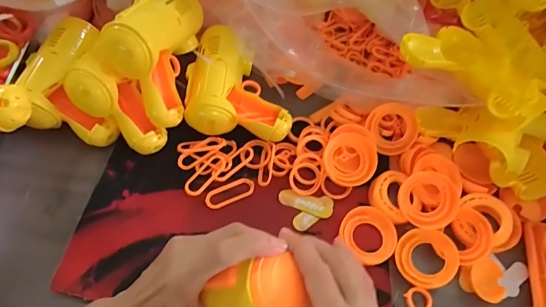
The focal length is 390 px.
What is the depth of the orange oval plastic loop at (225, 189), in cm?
41.7
